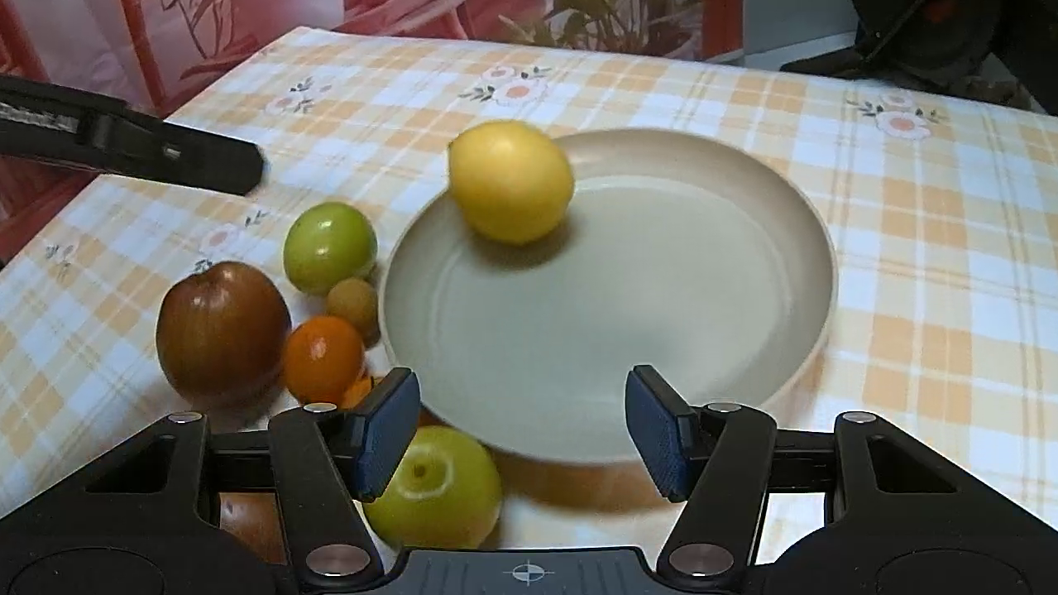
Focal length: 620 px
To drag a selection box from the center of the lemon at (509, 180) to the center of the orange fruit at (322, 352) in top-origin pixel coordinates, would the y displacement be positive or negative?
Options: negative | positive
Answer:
positive
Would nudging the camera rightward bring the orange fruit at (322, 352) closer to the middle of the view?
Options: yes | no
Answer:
no
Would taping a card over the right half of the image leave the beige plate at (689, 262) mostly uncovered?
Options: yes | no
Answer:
no
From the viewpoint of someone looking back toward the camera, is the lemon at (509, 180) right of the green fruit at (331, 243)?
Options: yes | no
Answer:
no
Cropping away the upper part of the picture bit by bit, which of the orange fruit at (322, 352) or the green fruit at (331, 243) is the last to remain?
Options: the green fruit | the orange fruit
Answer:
the orange fruit
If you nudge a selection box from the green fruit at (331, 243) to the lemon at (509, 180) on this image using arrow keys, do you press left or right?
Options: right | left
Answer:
right
